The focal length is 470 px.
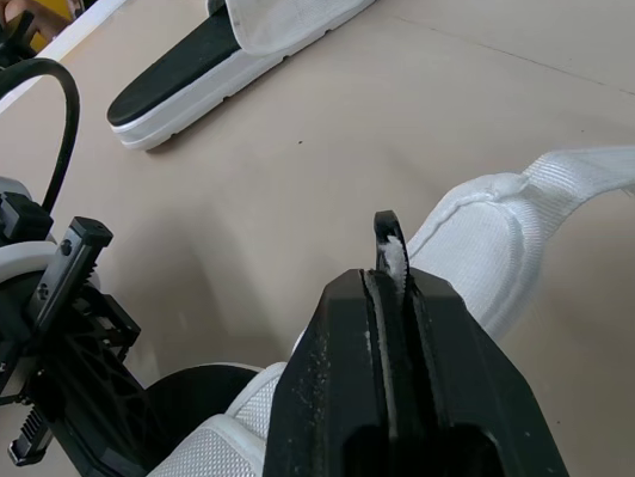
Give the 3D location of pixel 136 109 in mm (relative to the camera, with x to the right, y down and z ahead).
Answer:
(-124, -88, 323)

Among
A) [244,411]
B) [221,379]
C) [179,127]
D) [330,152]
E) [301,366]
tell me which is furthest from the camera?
[179,127]

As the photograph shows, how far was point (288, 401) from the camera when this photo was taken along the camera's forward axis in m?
0.062

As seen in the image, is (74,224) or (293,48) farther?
(293,48)

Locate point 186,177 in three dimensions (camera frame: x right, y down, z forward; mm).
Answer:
(-85, -39, 305)

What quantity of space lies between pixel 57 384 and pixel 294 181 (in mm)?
138

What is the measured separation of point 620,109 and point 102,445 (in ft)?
0.721

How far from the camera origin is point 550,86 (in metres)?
0.191

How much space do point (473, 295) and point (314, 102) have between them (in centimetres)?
20.3

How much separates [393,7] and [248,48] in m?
0.097

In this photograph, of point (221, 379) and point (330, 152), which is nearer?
point (221, 379)

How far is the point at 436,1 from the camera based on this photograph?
27.2cm

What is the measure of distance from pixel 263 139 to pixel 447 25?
12.4 centimetres

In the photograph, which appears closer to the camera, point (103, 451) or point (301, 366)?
point (301, 366)

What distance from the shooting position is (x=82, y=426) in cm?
16.3

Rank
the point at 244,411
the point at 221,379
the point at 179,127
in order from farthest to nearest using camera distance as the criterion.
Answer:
1. the point at 179,127
2. the point at 221,379
3. the point at 244,411

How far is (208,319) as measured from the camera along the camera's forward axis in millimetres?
224

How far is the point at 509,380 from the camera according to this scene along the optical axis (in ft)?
0.203

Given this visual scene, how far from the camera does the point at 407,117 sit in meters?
0.228

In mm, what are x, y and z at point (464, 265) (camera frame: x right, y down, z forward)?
(34, 7, 107)

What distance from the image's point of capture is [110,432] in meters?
0.160

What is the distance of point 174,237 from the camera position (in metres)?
0.277

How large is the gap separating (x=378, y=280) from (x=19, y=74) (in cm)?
16.2
